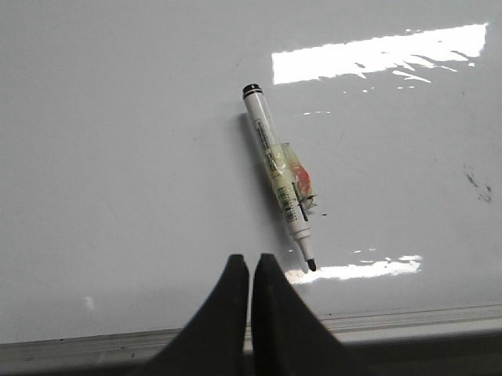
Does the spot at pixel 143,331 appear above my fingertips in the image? no
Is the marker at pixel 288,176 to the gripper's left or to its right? right
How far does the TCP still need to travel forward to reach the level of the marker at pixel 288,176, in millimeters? 144 mm
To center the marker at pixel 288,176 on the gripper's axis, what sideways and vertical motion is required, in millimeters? right: 27 mm, down: 22 mm
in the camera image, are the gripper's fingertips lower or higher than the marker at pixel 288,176 lower
